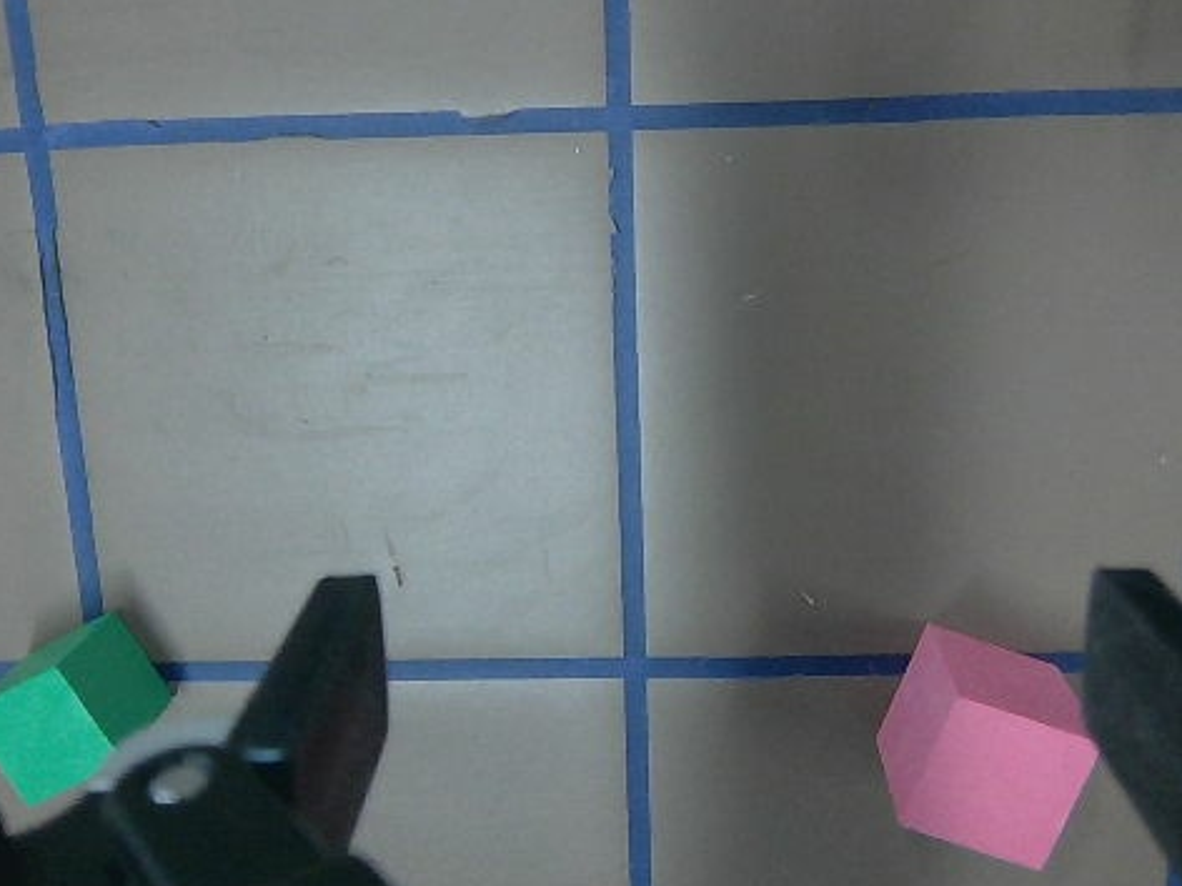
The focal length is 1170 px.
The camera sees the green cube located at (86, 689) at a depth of 0.475 metres.
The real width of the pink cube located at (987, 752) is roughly 0.083 metres.
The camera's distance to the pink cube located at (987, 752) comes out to 0.444 metres.
